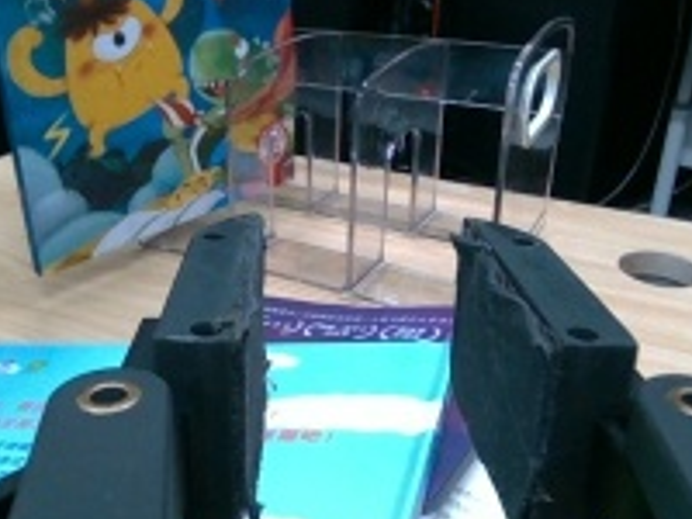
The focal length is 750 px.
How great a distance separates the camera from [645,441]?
0.229 feet

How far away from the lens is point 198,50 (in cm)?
46.6

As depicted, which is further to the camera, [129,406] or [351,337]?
[351,337]

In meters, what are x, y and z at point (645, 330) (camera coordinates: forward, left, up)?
(0.417, -0.161, -0.038)

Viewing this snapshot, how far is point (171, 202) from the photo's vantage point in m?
0.473

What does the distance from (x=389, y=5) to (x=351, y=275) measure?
1.755 m

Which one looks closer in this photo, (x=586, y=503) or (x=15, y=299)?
(x=586, y=503)

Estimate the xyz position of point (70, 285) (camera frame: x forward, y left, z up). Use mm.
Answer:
(452, 170, -16)

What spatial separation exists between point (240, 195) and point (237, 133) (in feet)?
0.135

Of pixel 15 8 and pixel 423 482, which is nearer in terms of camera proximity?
pixel 423 482

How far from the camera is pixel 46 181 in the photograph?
15.59 inches

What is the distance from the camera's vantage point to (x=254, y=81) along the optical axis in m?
0.454

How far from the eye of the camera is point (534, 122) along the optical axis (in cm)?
42.0

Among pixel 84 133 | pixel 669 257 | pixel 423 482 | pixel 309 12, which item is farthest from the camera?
pixel 309 12

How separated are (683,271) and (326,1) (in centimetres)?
129.6

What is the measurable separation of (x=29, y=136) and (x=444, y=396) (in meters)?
0.256

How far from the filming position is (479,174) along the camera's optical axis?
217.5 centimetres

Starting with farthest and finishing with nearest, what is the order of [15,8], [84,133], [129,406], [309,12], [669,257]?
1. [309,12]
2. [669,257]
3. [84,133]
4. [15,8]
5. [129,406]

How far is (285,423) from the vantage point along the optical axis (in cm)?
25.9

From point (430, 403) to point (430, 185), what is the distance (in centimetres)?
28.2

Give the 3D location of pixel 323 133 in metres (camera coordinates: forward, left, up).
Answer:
(0.545, 0.017, 0.091)

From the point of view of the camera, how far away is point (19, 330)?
0.406 metres
